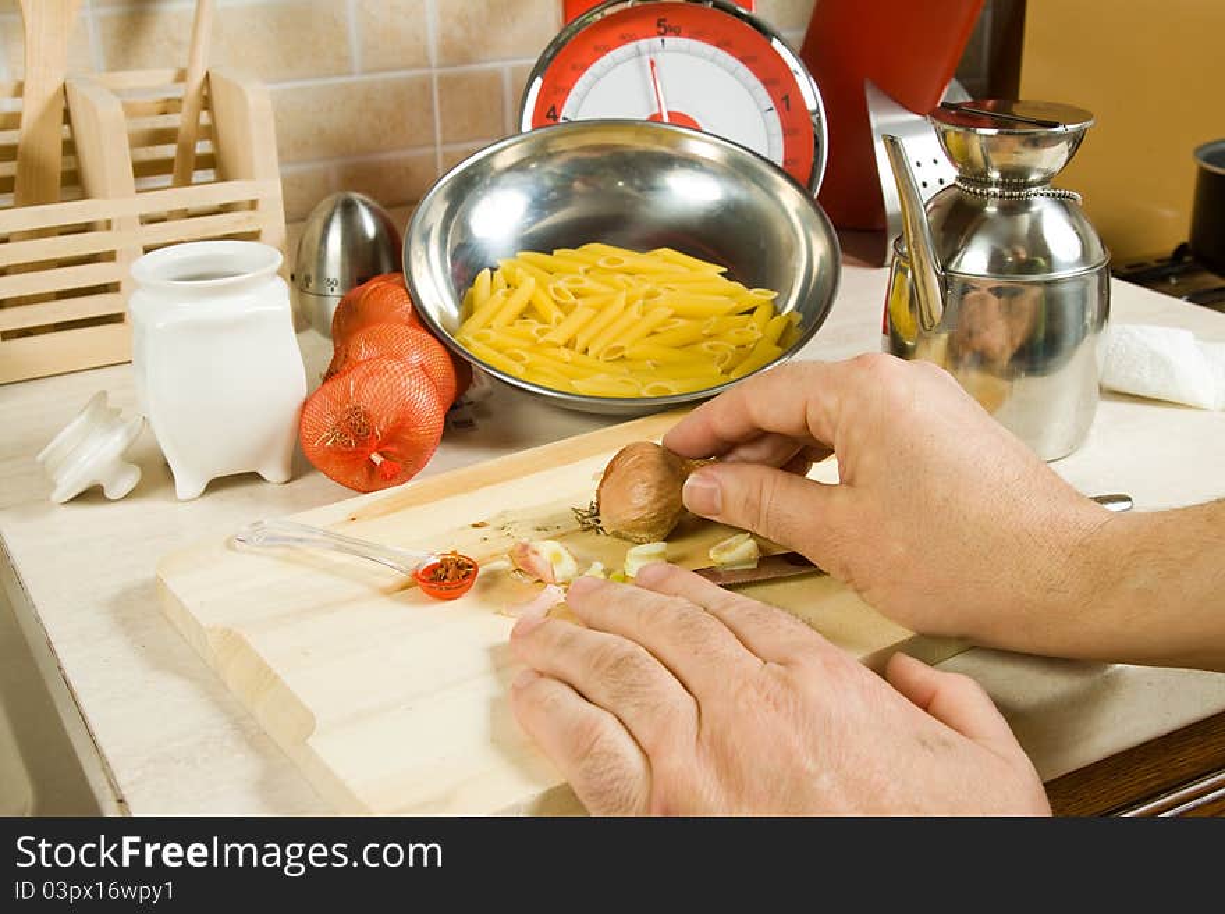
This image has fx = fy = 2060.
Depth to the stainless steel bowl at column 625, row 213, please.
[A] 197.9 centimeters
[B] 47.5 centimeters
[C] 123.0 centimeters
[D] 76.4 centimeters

[C] 123.0 centimeters

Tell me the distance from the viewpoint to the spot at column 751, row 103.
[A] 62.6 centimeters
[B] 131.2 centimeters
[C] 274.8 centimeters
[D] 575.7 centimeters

[B] 131.2 centimeters

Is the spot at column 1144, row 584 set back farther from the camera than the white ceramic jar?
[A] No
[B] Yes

[A] No

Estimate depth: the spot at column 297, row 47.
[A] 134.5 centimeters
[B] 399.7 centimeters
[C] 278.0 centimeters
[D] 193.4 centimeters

[A] 134.5 centimeters

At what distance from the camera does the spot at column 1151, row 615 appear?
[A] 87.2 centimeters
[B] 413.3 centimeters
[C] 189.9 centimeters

[A] 87.2 centimeters

